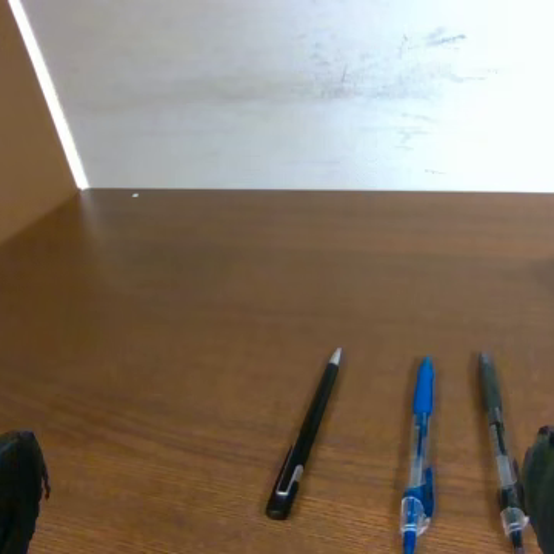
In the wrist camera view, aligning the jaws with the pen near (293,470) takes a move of 0 millimetres right and 156 millimetres down.
